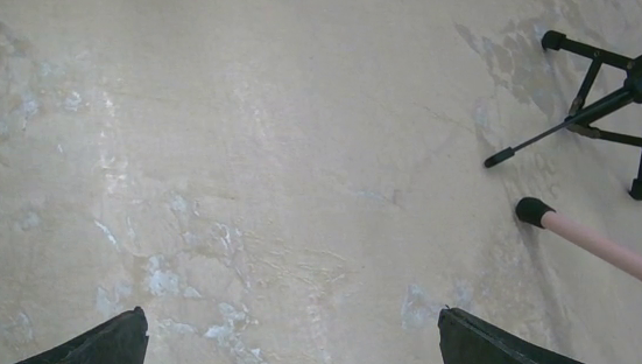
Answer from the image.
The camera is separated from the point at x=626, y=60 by 39.9 cm.
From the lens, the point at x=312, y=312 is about 30.9 cm away.
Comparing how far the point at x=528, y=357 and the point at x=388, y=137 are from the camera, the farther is the point at x=388, y=137.
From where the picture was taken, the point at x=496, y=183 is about 40.2 cm away.
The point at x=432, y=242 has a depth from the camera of 36.1 cm.
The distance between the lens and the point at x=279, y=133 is 34.3 cm.
